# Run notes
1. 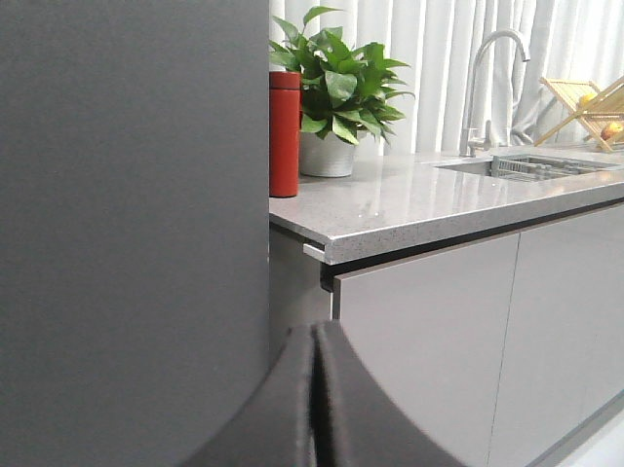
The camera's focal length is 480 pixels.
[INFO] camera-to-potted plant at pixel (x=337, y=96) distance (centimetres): 101.8
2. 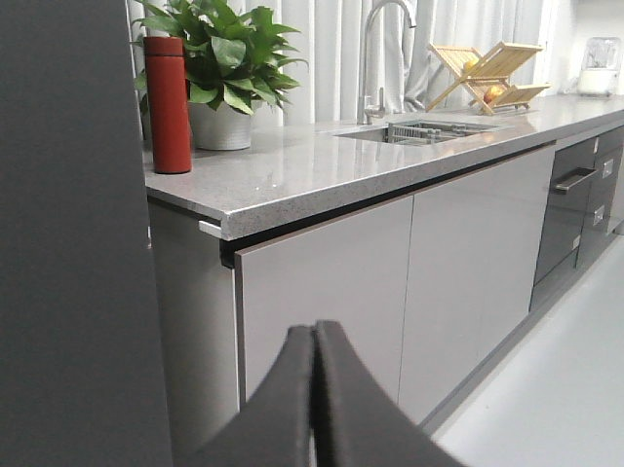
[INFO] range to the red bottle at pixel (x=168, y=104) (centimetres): 83.1
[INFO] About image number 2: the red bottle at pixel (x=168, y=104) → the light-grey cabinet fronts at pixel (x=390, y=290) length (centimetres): 58.0
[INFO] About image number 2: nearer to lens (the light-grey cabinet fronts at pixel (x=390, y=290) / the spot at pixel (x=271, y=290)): spot at pixel (x=271, y=290)
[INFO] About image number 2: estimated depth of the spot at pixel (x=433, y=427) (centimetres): 139.2
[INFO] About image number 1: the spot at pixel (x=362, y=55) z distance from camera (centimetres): 120.2
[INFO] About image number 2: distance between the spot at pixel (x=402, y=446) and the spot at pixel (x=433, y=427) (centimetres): 147.6
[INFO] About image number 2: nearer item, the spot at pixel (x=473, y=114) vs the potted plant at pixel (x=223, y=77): potted plant at pixel (x=223, y=77)
